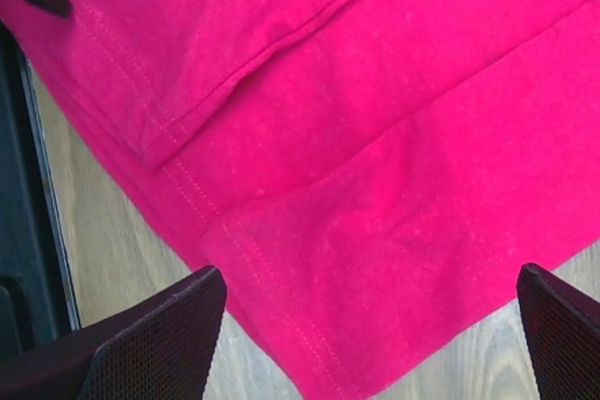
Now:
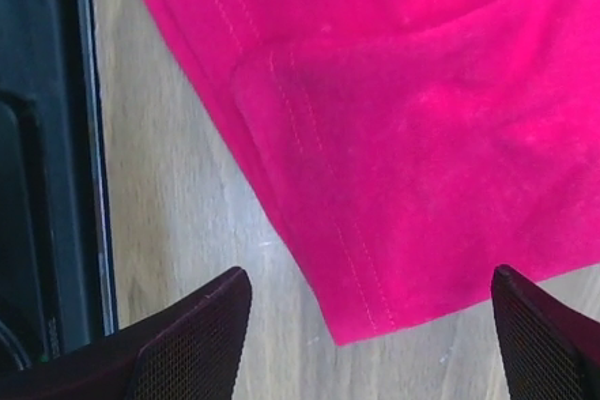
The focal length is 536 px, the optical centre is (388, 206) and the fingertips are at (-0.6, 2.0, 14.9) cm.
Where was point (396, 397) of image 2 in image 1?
out of view
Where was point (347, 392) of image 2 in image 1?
out of view
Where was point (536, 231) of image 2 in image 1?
[445, 296]
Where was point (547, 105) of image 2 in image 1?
[422, 206]
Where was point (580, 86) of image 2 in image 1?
[440, 187]
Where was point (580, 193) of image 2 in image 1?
[465, 261]
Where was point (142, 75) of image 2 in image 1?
[96, 241]
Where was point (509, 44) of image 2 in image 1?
[382, 173]
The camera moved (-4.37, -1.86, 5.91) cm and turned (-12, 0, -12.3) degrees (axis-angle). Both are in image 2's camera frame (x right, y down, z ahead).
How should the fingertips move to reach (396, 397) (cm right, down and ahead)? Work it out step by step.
In image 1: out of view, so can't triangulate
Depth by eye ≈ 20.8 cm
Right of the camera = (x - centre x) · depth / focal length = (396 - 388) · 20.8 / 536 = 0.3 cm
Down from the camera = (y - centre y) · depth / focal length = (397 - 206) · 20.8 / 536 = 7.4 cm
From the fingertips = (right, down, depth) - fingertips = (0.3, 7.4, 20.8) - (-0.6, 2.0, 14.9) = (0.9, 5.4, 5.9) cm
Between the fingers? no
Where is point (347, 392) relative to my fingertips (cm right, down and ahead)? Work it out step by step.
In image 1: out of view, so can't triangulate
Depth by eye ≈ 20.8 cm
Right of the camera = (x - centre x) · depth / focal length = (347 - 388) · 20.8 / 536 = -1.6 cm
Down from the camera = (y - centre y) · depth / focal length = (392 - 206) · 20.8 / 536 = 7.2 cm
From the fingertips = (right, down, depth) - fingertips = (-1.6, 7.2, 20.8) - (-0.6, 2.0, 14.9) = (-1.0, 5.2, 5.9) cm
Between the fingers? no
